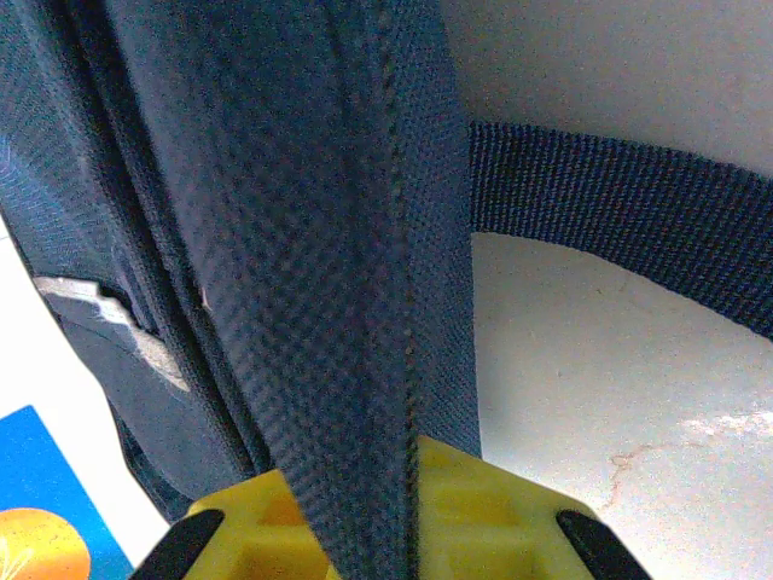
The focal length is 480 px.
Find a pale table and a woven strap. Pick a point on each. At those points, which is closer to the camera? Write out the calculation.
Pale table: at (580, 351), depth ≈ 10.5 cm
Woven strap: at (628, 212), depth ≈ 8.0 cm
Compare the depths: 8.0 < 10.5
Closer to the camera: woven strap
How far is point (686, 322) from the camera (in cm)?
8.5
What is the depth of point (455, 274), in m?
0.09
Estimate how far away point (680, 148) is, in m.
0.07
